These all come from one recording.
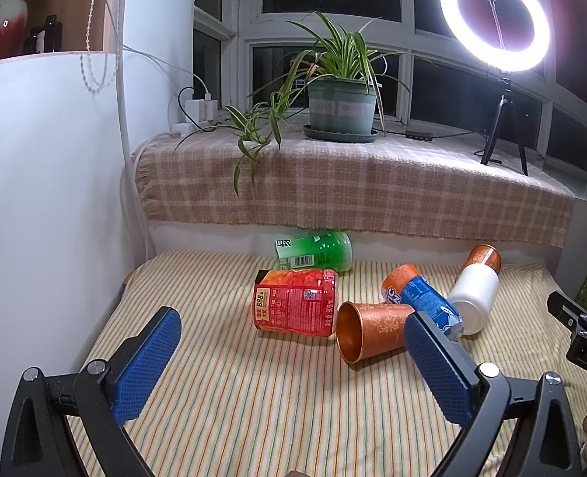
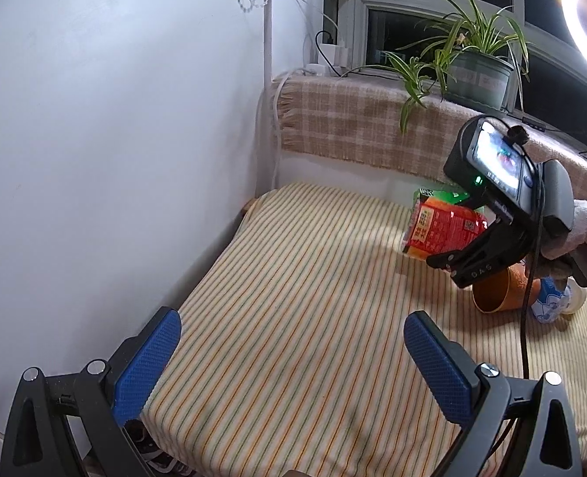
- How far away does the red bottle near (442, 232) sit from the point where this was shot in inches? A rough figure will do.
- roughly 11 in
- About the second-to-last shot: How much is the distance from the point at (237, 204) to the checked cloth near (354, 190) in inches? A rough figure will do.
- roughly 8 in
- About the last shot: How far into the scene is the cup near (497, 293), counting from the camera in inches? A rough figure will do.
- roughly 11 in
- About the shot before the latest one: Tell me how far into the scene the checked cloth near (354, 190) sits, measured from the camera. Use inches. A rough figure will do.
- roughly 17 in
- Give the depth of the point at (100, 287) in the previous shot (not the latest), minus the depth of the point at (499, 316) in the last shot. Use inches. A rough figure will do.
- 4 in
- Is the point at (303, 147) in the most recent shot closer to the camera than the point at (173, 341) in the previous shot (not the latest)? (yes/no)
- no
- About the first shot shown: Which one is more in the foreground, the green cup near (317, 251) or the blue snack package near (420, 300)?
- the blue snack package
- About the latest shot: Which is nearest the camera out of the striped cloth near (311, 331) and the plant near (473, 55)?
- the striped cloth
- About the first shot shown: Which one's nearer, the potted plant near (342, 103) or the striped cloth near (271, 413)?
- the striped cloth
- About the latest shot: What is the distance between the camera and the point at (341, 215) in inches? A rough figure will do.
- roughly 17 in
